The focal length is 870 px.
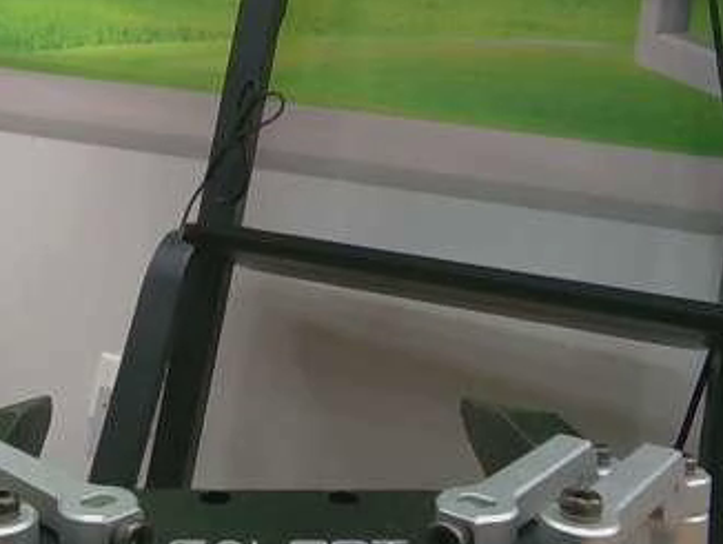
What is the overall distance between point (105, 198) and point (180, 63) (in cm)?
19.4

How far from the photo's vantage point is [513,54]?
101.3 cm

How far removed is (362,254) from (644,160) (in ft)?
1.361

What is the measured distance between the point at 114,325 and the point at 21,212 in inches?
7.65

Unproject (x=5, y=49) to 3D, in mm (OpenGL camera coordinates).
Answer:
(-467, 292, -1070)

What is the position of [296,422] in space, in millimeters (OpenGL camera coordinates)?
(-77, -172, -1000)

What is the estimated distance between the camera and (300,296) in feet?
3.317

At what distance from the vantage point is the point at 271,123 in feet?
3.356

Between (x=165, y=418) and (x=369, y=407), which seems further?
(x=369, y=407)

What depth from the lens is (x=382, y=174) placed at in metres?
1.015

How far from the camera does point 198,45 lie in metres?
1.048

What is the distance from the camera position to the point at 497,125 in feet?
3.307

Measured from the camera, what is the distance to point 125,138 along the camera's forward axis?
104.7 centimetres

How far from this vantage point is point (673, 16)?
3.286ft

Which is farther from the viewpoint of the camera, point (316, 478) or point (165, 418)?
point (316, 478)

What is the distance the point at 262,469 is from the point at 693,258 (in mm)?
518

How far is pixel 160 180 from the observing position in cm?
104.0

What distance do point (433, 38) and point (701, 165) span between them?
0.319m

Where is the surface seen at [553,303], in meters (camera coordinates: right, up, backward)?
(0.148, -0.024, -0.721)

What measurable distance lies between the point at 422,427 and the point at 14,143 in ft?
2.017
